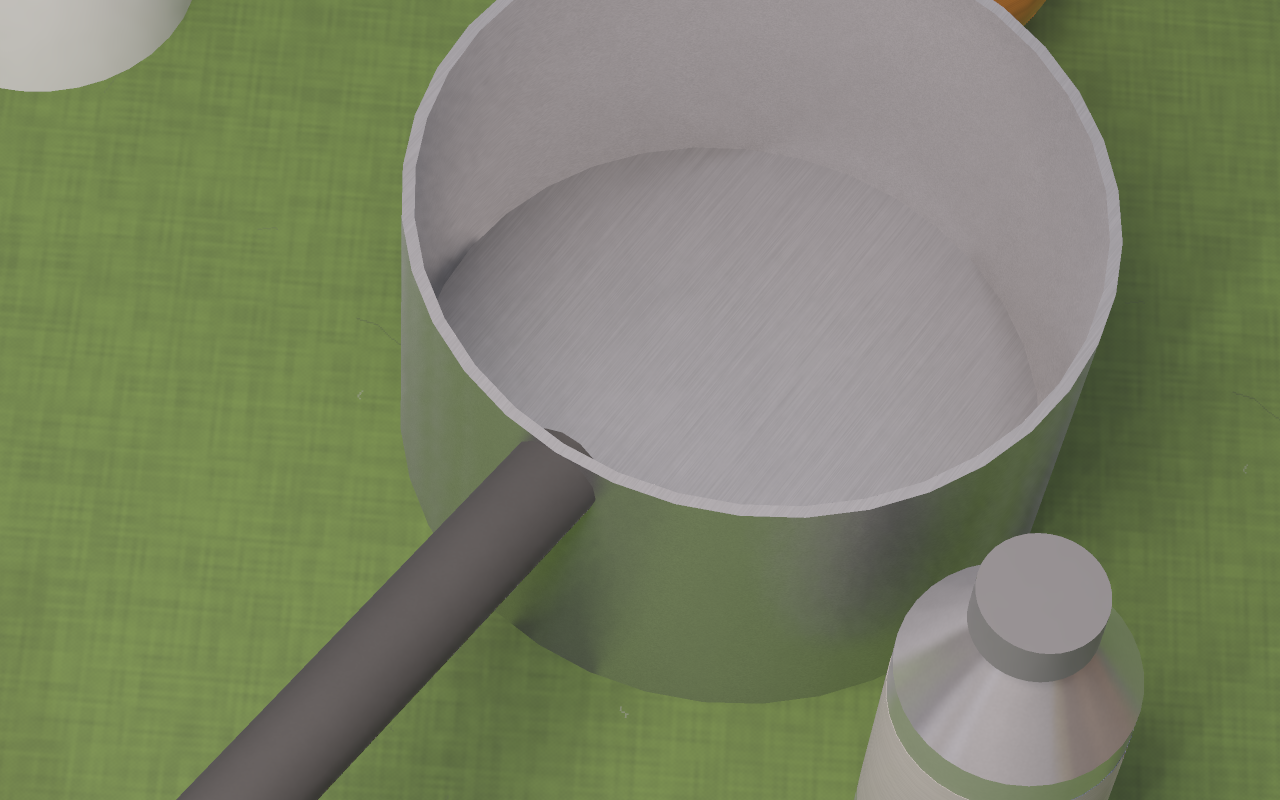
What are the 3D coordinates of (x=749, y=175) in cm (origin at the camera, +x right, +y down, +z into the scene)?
(2.9, -5.9, 114.4)

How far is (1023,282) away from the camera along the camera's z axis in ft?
3.647

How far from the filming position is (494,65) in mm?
1069

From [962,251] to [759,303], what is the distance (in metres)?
0.056

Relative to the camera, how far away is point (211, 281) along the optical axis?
3.672 ft

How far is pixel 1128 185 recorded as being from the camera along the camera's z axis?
115.7cm

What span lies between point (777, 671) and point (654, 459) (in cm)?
7.3

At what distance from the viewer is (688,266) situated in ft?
3.700

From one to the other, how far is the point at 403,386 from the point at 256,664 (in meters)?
0.077

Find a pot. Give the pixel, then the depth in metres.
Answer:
(716,347), 1.115 metres

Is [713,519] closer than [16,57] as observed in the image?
Yes

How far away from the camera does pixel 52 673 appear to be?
105.7cm

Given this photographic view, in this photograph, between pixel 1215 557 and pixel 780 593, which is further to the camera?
pixel 1215 557

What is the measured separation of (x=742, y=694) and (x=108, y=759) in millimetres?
153

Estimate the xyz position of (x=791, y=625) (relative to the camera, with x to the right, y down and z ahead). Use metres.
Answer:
(0.036, 0.053, 1.032)

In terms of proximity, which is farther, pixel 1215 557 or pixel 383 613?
pixel 1215 557

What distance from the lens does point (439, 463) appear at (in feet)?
3.452

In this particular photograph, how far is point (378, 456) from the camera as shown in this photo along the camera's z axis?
1096 mm
